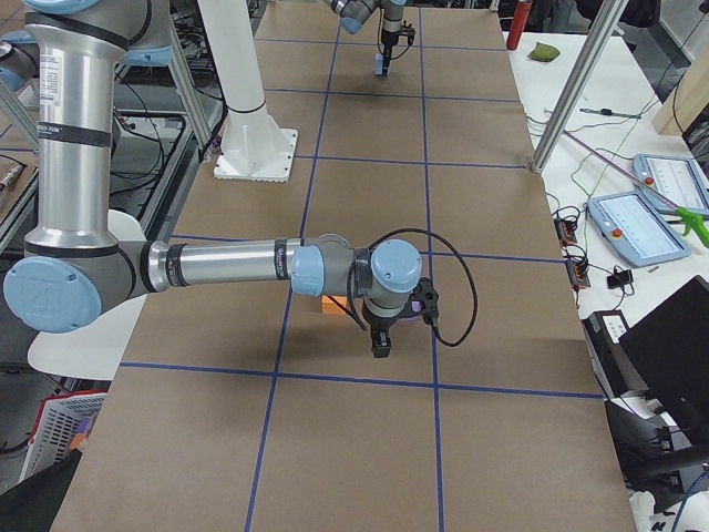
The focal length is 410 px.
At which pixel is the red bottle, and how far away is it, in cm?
(520, 17), 196.7 cm
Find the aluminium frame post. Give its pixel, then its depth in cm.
(581, 87), 115.1 cm
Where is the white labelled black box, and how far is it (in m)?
(604, 331), 1.130 m
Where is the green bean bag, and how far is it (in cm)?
(543, 52), 203.5 cm
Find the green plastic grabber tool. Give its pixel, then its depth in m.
(690, 218), 1.330 m
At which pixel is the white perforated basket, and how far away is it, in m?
(60, 416), 1.642 m
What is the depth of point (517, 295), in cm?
115.1
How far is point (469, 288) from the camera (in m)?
1.166
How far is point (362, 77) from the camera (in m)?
1.777
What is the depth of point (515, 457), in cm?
91.1
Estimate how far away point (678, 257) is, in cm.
132.8
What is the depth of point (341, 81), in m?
1.763
